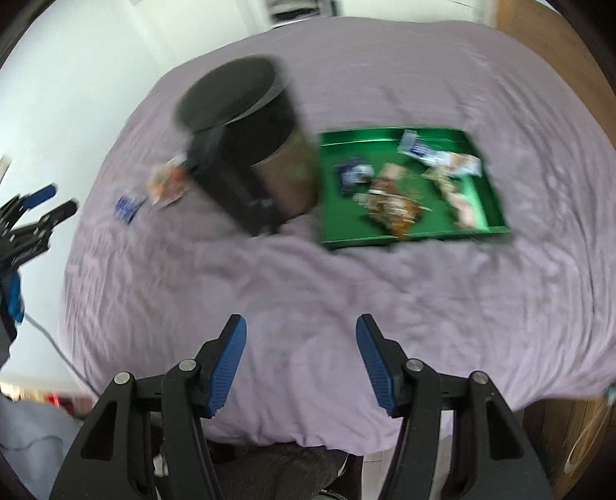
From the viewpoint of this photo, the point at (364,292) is 298 millimeters away.
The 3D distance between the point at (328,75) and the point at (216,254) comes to 514 millimeters.
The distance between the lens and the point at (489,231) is 271 millimeters.
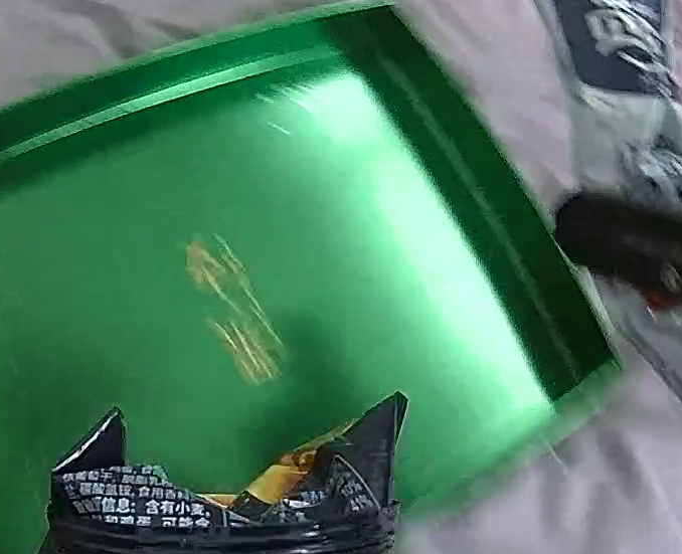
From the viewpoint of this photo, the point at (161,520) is 72 millimeters away.
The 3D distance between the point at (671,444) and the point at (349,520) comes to 290 millimeters.
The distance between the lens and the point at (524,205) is 306 millimeters.
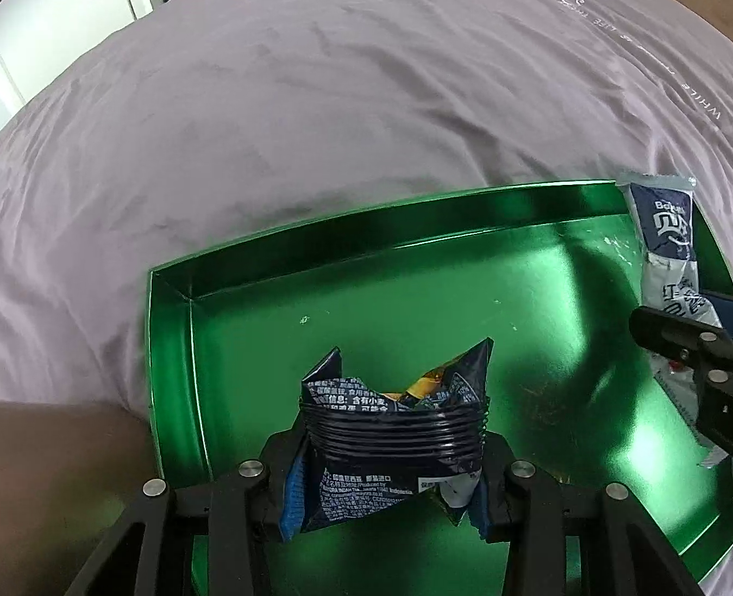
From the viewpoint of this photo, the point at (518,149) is 175 millimeters away.
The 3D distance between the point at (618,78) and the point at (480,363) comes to 350 millimeters.
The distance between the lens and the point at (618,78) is 208 millimeters.
